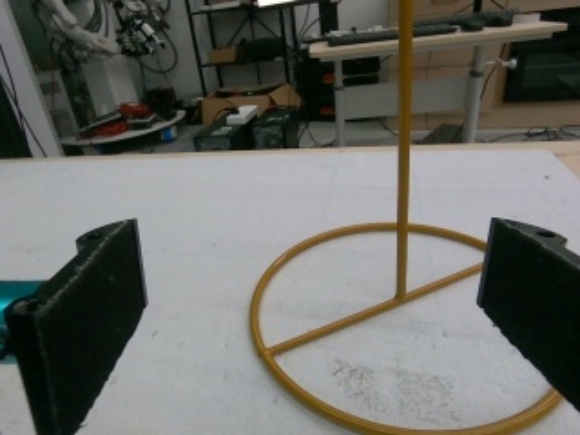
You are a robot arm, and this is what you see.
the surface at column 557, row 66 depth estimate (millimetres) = 2269
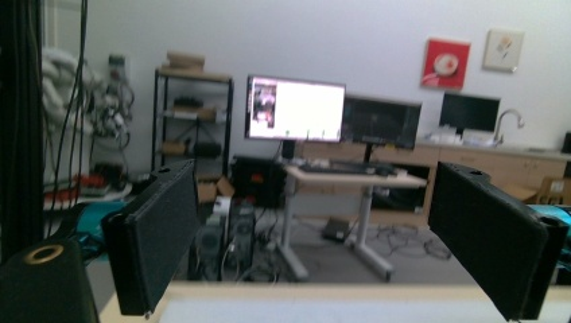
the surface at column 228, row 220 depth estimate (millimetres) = 1680
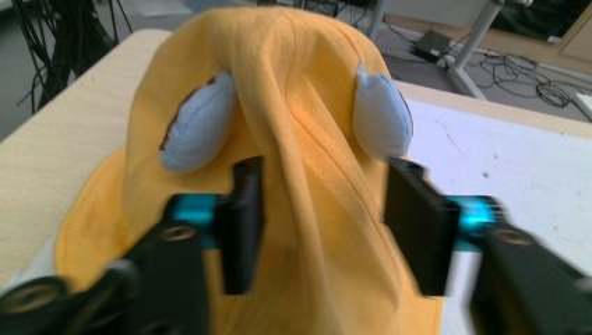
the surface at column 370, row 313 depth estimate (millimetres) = 114
